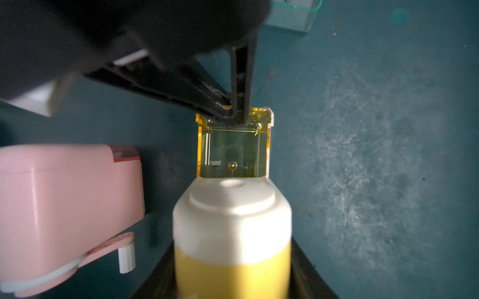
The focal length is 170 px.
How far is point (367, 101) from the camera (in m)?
0.120
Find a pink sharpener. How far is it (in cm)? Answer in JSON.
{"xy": [72, 188], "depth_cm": 9.5}
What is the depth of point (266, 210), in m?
0.065
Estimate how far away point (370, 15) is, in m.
0.121
